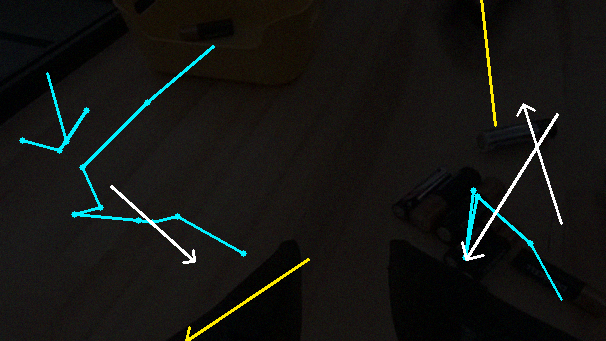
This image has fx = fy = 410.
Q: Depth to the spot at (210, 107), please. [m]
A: 0.306 m
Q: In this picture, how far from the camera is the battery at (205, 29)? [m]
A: 0.370 m
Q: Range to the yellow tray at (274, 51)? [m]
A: 0.292 m
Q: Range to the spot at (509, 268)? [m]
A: 0.200 m
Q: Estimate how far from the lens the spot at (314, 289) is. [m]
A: 0.197 m
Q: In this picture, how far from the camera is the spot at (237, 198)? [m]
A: 0.241 m
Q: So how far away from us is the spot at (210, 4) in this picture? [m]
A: 0.380 m
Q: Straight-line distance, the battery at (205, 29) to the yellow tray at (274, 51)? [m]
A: 0.112 m
